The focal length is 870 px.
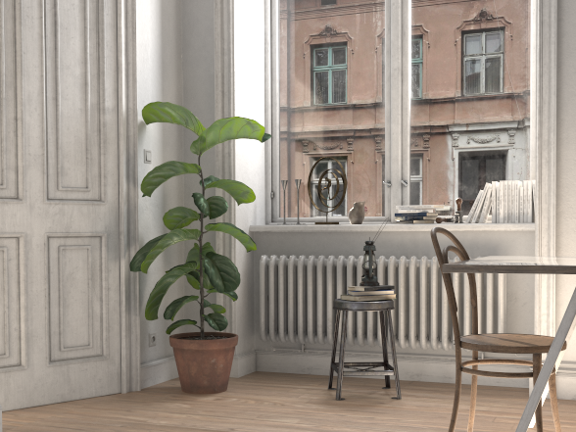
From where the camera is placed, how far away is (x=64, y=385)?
4563 mm

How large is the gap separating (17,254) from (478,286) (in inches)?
98.7

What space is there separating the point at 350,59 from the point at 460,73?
0.72 meters

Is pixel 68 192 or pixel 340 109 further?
pixel 340 109

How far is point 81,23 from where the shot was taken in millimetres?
4719

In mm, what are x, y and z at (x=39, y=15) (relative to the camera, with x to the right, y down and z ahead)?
(-1279, -1031, 4520)

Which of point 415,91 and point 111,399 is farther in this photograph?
point 415,91

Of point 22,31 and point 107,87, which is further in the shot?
point 107,87

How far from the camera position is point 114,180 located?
481 cm

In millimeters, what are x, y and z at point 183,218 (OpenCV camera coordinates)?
(-606, 18, 5046)

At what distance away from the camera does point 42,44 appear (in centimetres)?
452

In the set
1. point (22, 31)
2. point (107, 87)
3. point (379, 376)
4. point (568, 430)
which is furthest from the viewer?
point (379, 376)

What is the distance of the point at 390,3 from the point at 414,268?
1707mm

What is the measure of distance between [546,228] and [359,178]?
1.35m

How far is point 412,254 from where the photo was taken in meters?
5.22

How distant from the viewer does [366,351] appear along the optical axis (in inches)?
209

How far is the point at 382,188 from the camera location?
5.54m

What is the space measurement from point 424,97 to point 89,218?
2195mm

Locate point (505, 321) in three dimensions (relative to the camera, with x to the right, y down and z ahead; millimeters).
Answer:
(1239, 603, 4928)

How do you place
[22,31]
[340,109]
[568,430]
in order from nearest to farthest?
[568,430] → [22,31] → [340,109]

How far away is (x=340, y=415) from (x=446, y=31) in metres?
2.52

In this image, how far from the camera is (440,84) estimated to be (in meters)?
5.42

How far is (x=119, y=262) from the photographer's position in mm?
4828
